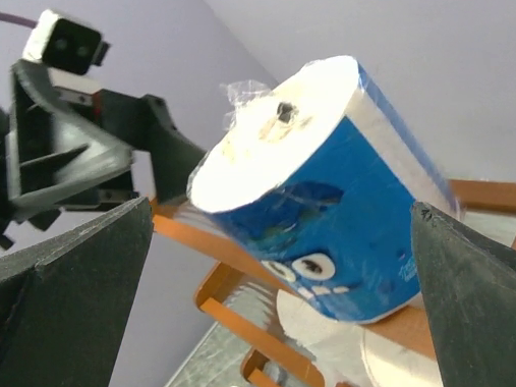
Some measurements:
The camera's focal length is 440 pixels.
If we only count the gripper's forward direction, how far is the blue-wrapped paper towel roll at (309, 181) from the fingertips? About 2.9 centimetres, forward only.
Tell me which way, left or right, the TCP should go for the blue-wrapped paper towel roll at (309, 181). My answer: right.
